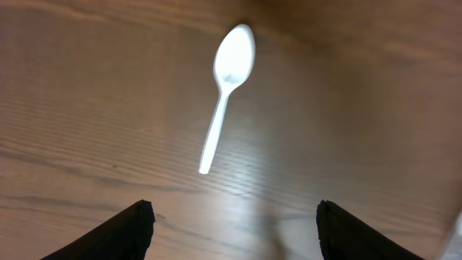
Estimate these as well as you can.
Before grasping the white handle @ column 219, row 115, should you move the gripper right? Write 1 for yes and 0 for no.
0
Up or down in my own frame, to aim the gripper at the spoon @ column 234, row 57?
up
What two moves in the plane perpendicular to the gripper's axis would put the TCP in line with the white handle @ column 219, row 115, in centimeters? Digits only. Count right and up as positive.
[-1.5, -3.0]
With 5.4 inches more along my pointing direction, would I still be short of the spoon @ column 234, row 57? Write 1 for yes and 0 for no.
1
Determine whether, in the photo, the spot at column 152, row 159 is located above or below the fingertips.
above
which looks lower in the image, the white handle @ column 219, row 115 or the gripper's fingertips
the gripper's fingertips
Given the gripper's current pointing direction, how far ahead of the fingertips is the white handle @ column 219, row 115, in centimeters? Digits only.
17.6
